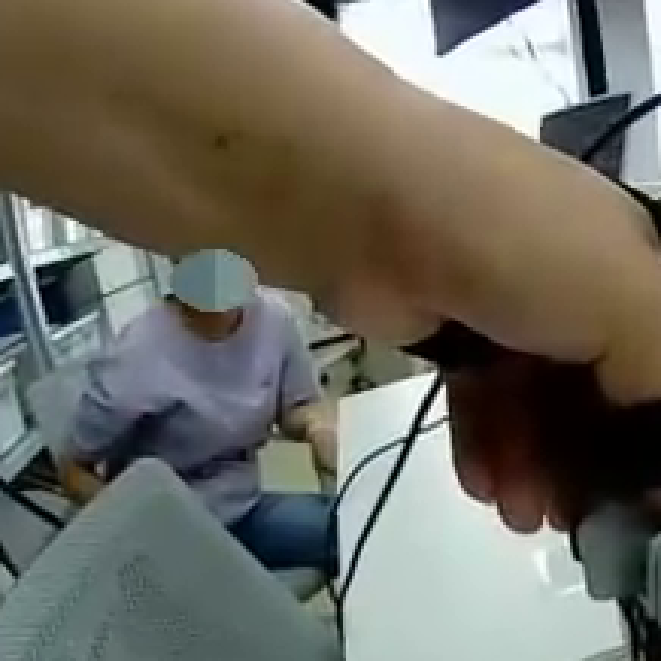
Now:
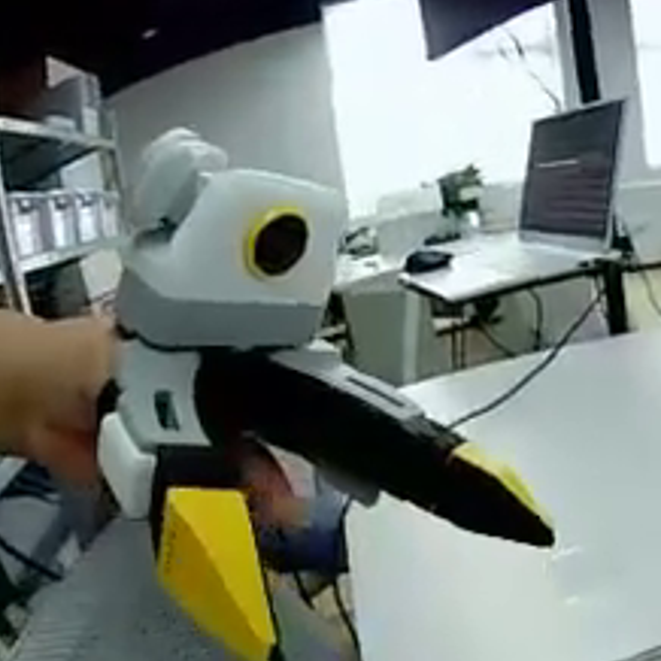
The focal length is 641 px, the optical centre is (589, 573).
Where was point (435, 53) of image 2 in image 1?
[443, 48]
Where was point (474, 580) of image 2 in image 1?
[463, 569]
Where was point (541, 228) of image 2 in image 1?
hidden
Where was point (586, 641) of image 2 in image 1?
[571, 631]
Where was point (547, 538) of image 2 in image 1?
moved
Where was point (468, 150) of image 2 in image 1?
hidden
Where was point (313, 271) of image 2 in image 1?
moved
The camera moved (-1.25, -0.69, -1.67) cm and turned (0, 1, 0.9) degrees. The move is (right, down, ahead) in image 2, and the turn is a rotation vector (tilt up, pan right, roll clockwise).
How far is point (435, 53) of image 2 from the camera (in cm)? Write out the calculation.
Match in image 1: (443, 48)
Lens distortion: too large to triangulate
Estimated depth ≈ 85.4 cm
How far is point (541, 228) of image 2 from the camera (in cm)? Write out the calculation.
Match in image 1: hidden, so can't triangulate
Estimated depth ≈ 100.4 cm
